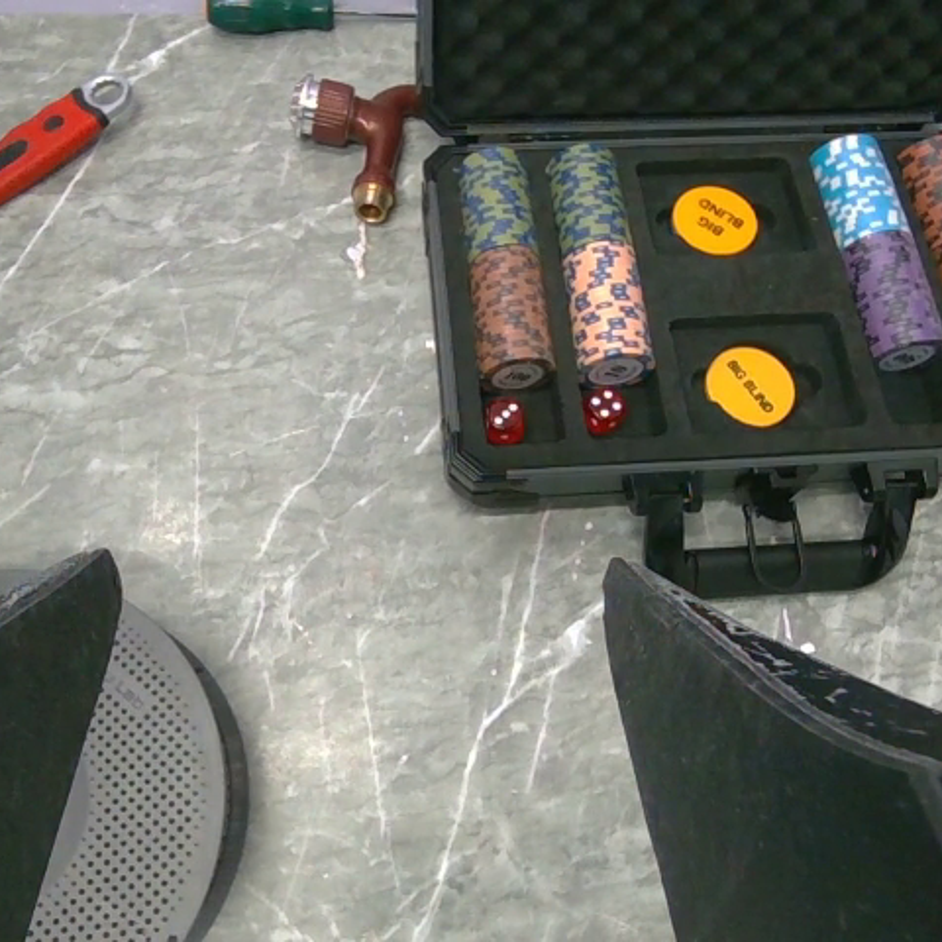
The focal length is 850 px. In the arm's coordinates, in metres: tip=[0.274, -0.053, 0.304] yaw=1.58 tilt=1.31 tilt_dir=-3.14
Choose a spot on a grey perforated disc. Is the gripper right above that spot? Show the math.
Grey perforated disc: pixel (148, 844)
Going straight down, the gripper lands at: (355, 753)
Error right in the picture ≈ -0.082 m
Error up in the picture ≈ -0.043 m
Picture right, in the arm's axes = (cos(yaw), sin(yaw)) = (cos(1.58), sin(1.58)) = (-0.009, 1.000)
Picture up, in the arm's axes = (-sin(yaw), cos(yaw)) = (-1.000, -0.009)
Move = error right × picture right + error up × picture up = -0.082 × (-0.009, 1.000) + (-0.043) × (-1.000, -0.009) = (0.044, -0.082) m
Target = tip + move = (0.274, -0.053) + (0.044, -0.082) = (0.318, -0.135) m
Length of the move = √(0.044² + (-0.082)²) = 0.093 m
Lined up (within 0.02 m)? 0.093 ≥ 0.02, so no
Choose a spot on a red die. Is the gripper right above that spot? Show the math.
Red die: pixel (605, 407)
Going straight down, the gripper lands at: (355, 753)
Error right in the picture ≈ 0.123 m
Error up in the picture ≈ 0.166 m
Picture right, in the arm's axes = (cos(yaw), sin(yaw)) = (cos(1.58), sin(1.58)) = (-0.009, 1.000)
Picture up, in the arm's axes = (-sin(yaw), cos(yaw)) = (-1.000, -0.009)
Move = error right × picture right + error up × picture up = 0.123 × (-0.009, 1.000) + 0.166 × (-1.000, -0.009) = (-0.167, 0.122) m
Target = tip + move = (0.274, -0.053) + (-0.167, 0.122) = (0.107, 0.069) m
Length of the move = √((-0.167)² + 0.122²) = 0.207 m
Lined up (within 0.02 m)? 0.207 ≥ 0.02, so no
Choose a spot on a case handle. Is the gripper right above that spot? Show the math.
Case handle: pixel (750, 570)
Going straight down, the gripper lands at: (355, 753)
Error right in the picture ≈ 0.199 m
Error up in the picture ≈ 0.089 m
Picture right, in the arm's axes = (cos(yaw), sin(yaw)) = (cos(1.58), sin(1.58)) = (-0.009, 1.000)
Picture up, in the arm's axes = (-sin(yaw), cos(yaw)) = (-1.000, -0.009)
Move = error right × picture right + error up × picture up = 0.199 × (-0.009, 1.000) + 0.089 × (-1.000, -0.009) = (-0.091, 0.198) m
Target = tip + move = (0.274, -0.053) + (-0.091, 0.198) = (0.183, 0.145) m
Length of the move = √((-0.091)² + 0.198²) = 0.218 m
Lined up (within 0.02 m)? 0.218 ≥ 0.02, so no
